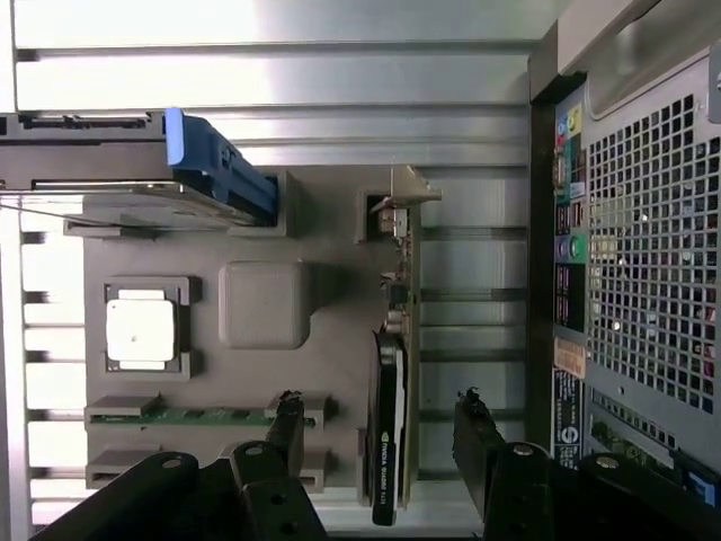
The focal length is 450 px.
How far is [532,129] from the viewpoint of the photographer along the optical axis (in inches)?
10.52

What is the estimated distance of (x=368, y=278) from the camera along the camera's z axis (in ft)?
0.93

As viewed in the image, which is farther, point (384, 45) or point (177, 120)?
point (384, 45)

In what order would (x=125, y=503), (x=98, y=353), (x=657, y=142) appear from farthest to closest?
(x=98, y=353) > (x=657, y=142) > (x=125, y=503)

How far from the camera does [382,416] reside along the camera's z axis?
0.689 ft

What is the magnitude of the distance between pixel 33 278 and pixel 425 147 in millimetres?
277

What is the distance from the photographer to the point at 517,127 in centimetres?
28.4

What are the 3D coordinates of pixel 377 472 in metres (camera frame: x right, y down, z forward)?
(0.009, 0.095, 0.213)

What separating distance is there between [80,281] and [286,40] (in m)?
0.21

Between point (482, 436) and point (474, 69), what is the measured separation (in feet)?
0.81

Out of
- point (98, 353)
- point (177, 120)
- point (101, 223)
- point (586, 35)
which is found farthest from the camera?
point (98, 353)

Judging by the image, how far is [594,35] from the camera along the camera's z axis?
19.3 cm

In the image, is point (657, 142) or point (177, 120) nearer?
point (177, 120)

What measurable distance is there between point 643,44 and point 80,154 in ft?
0.74

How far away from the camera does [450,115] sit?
0.935 feet

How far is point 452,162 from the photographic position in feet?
0.94

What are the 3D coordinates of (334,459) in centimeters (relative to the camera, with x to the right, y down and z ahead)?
(-1.6, 11.9, 28.6)

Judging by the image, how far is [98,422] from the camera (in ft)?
0.86

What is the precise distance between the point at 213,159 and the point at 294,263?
4.2cm

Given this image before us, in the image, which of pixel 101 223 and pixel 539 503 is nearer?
pixel 539 503

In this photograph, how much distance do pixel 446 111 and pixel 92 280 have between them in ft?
0.83

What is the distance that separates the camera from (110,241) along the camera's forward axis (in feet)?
0.93

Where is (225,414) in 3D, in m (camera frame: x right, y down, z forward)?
(-0.083, 0.086, 0.275)
